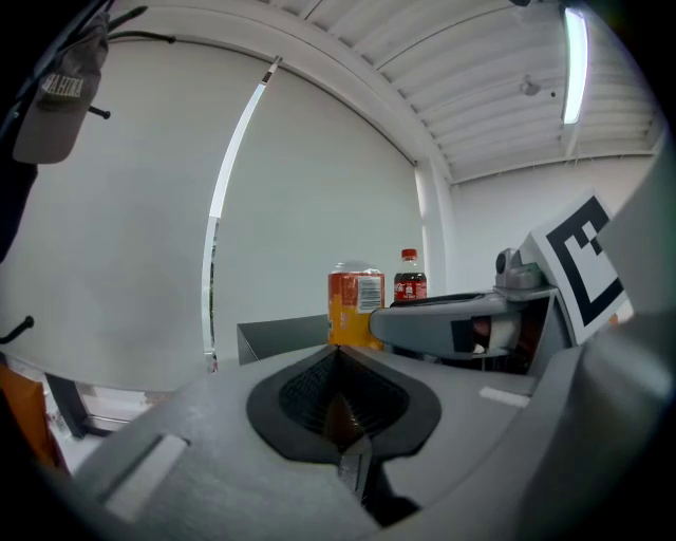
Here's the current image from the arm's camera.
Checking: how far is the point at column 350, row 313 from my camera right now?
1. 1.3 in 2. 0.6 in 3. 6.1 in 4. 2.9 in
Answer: 3. 6.1 in
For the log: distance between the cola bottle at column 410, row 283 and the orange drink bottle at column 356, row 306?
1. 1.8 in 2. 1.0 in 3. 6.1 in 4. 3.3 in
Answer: 3. 6.1 in
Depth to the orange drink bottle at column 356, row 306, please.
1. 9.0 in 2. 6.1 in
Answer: 2. 6.1 in
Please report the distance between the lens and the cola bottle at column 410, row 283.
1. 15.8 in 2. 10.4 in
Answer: 2. 10.4 in
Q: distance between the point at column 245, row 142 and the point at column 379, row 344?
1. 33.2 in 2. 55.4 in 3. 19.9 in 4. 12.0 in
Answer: 1. 33.2 in
